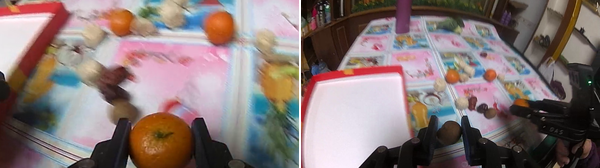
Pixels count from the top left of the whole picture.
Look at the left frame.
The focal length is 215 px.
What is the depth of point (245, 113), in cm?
16.0
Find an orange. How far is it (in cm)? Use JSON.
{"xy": [160, 144], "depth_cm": 9.6}
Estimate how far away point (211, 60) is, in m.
0.200
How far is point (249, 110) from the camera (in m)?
0.161
